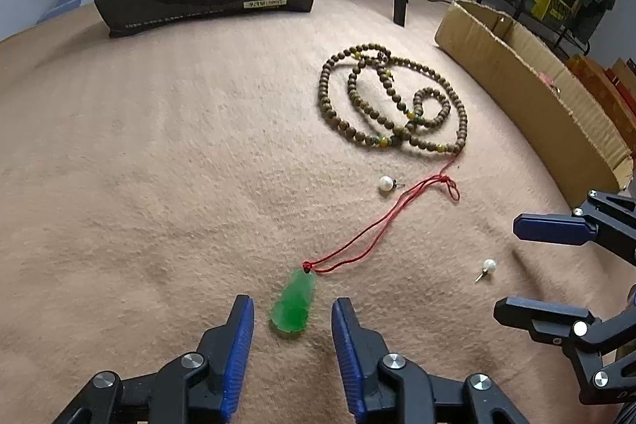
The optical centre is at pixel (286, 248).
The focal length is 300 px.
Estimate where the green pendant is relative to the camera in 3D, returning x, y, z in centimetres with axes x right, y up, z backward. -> (0.0, -3.8, -13.0)
